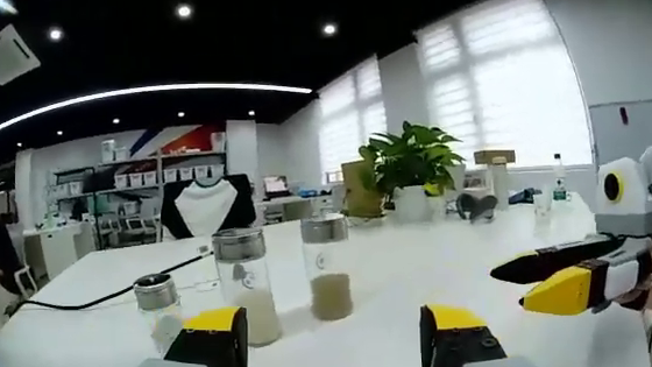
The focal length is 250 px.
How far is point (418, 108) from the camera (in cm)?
256.5
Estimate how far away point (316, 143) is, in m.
4.478
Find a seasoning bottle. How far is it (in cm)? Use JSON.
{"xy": [324, 232], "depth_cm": 26.4}
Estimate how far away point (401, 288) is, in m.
0.338
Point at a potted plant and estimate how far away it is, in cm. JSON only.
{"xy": [412, 162], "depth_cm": 79.9}
